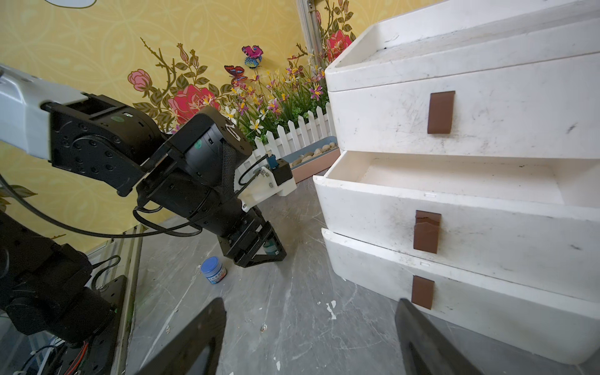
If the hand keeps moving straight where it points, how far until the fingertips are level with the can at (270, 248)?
21.7 cm

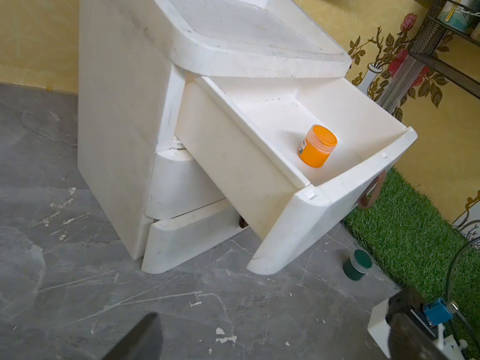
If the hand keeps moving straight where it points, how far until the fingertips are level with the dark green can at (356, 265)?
26.4 cm

